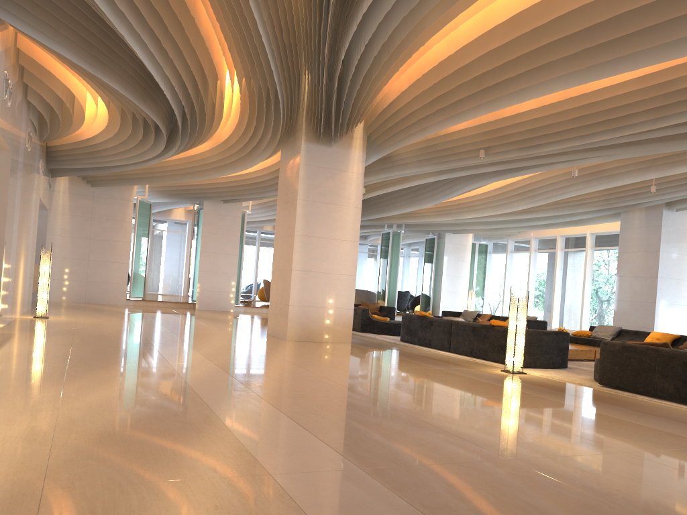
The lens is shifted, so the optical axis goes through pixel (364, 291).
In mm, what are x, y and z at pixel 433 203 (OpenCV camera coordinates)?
(1908, -2421, 16305)

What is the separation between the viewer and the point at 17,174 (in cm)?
944

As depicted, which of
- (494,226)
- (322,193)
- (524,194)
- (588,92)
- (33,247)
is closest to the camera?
(588,92)

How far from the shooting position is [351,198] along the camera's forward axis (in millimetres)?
10888

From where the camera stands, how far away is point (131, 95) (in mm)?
8693

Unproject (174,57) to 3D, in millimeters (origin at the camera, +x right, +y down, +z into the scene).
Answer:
(-2400, -2973, 7540)

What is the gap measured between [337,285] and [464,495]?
26.5 ft

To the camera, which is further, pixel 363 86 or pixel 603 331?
pixel 603 331

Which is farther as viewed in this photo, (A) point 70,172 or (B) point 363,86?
(A) point 70,172

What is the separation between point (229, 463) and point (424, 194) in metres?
13.8

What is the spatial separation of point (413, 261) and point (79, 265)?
55.2 ft

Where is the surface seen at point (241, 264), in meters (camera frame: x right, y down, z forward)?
(-4.11, -0.92, 20.01)

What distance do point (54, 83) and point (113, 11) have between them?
4.37 m

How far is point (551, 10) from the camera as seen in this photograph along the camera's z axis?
5998mm

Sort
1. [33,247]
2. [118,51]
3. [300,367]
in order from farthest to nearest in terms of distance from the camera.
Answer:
[33,247], [118,51], [300,367]

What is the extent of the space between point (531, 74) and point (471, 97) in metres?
1.14

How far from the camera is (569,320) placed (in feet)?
67.2

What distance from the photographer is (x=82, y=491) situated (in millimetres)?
2550

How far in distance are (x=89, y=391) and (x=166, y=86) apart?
5.17 m

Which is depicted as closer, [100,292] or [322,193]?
[322,193]

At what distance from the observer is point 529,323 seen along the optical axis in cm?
1534

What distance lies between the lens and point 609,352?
7.24m

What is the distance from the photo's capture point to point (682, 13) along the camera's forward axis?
17.6 ft
